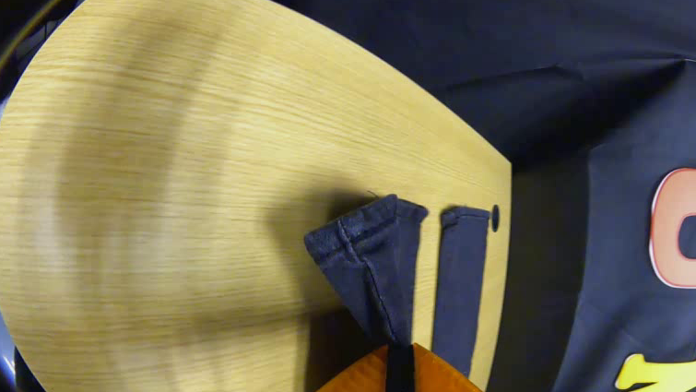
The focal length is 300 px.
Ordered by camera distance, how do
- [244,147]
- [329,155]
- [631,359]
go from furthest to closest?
1. [631,359]
2. [329,155]
3. [244,147]

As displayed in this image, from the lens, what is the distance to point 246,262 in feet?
0.504

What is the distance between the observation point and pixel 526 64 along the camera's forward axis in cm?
47.6

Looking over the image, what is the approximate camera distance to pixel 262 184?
163 millimetres

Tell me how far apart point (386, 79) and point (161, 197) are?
206mm

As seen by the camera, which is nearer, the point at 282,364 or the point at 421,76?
the point at 282,364

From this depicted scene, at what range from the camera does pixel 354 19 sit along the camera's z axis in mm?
528

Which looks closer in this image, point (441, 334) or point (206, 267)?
point (206, 267)

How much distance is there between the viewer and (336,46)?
197mm

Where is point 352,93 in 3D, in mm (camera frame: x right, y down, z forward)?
(1, -88, 213)

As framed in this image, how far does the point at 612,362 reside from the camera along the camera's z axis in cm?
32.0

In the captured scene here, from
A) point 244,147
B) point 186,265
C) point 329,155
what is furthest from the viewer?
point 329,155

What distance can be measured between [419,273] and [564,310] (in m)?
0.424

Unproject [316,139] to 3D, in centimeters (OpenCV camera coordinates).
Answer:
(-2.1, -4.2, 19.1)

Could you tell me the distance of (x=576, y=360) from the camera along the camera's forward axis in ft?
1.251

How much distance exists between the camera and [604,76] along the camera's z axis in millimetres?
384

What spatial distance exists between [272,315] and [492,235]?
1.402ft

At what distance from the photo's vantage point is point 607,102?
1.303 ft

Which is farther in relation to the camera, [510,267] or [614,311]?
[510,267]

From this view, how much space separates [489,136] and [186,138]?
0.633m

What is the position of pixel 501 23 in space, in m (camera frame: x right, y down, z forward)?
(0.258, -0.382, 0.408)

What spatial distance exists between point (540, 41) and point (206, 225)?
0.621 m

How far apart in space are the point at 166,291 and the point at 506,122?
26.70 inches
